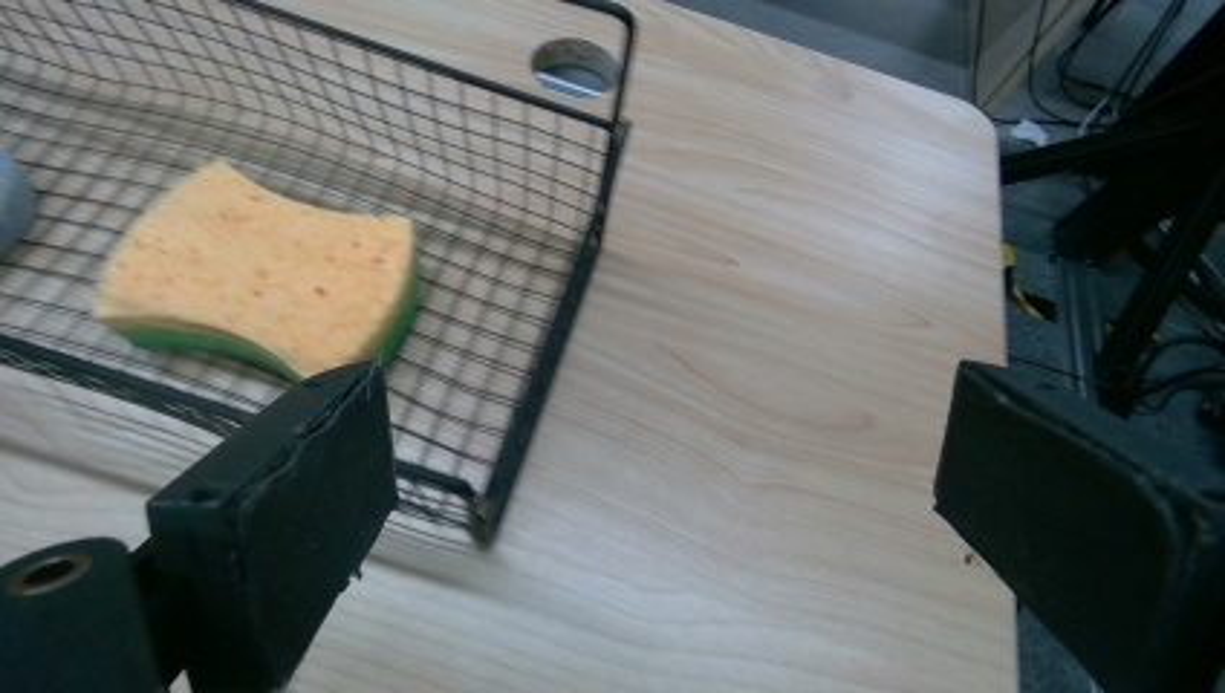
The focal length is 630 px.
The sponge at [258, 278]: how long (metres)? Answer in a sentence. Lengthwise, the sponge at [258, 278] comes in at around 0.105 metres.
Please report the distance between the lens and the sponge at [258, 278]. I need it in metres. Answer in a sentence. As far as I can tell, the sponge at [258, 278] is 0.227 metres from the camera.
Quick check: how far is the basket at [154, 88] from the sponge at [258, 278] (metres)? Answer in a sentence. The direct distance between the basket at [154, 88] and the sponge at [258, 278] works out to 0.150 metres.
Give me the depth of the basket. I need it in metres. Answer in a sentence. From the viewpoint of this photo, the basket is 0.296 metres away.
